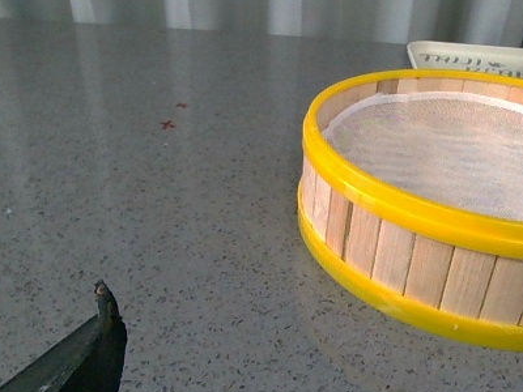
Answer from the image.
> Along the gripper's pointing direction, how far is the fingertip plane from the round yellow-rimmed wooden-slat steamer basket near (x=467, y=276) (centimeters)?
10.6 centimeters.
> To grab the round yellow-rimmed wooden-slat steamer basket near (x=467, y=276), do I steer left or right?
Right.
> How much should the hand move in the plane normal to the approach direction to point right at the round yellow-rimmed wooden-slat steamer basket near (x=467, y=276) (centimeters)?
Right: 6.8 centimeters / down: 6.7 centimeters.
